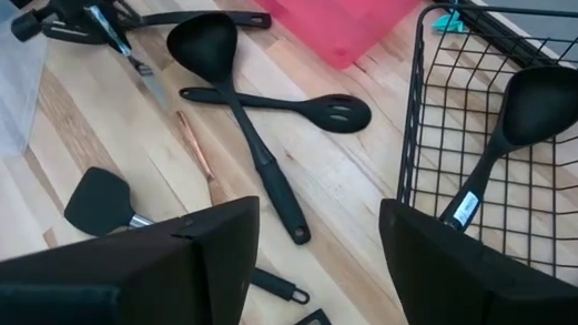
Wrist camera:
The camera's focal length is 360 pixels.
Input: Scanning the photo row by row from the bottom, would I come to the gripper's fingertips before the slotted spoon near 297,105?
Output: yes
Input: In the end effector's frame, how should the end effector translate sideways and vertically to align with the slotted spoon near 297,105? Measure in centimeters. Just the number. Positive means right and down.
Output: (0.3, 5.5)
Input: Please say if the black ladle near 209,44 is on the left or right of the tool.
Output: left
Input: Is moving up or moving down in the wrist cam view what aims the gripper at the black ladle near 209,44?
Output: up
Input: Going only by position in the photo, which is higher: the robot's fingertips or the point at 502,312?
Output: the robot's fingertips
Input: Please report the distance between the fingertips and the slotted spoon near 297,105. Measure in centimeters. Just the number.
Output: 37.3
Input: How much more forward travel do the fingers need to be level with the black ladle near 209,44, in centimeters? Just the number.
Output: 41.4
